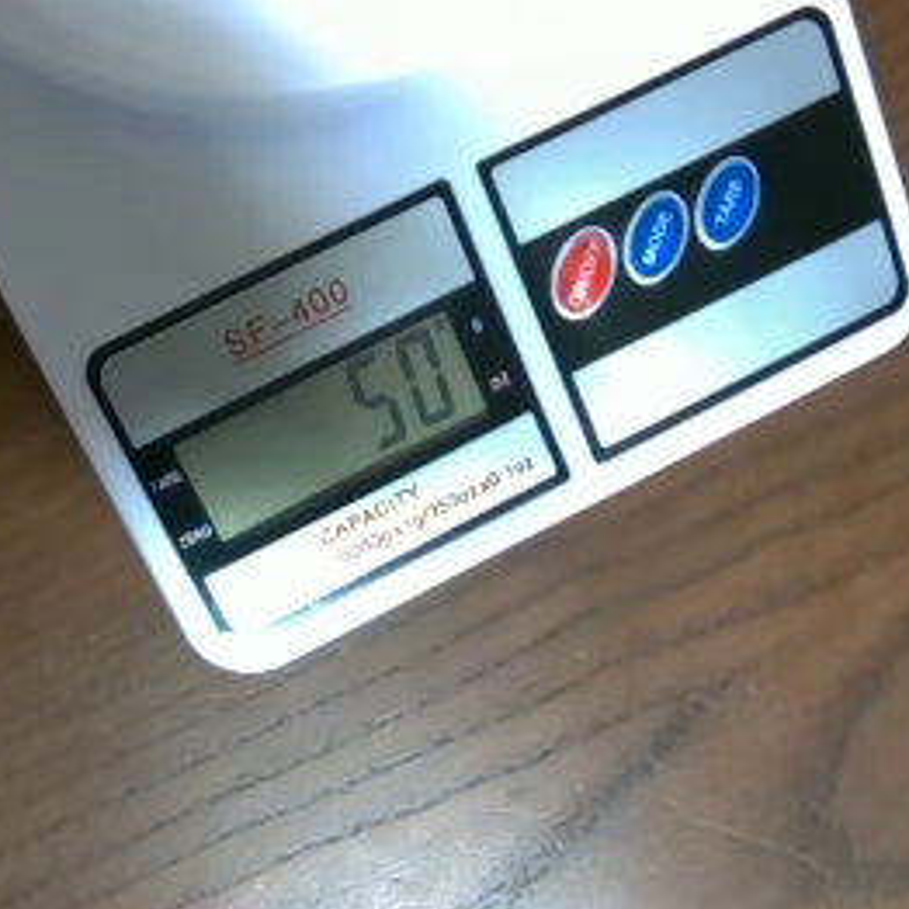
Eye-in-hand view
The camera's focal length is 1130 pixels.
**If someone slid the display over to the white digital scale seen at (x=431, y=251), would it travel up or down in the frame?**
Up

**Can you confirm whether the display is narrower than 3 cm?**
Yes

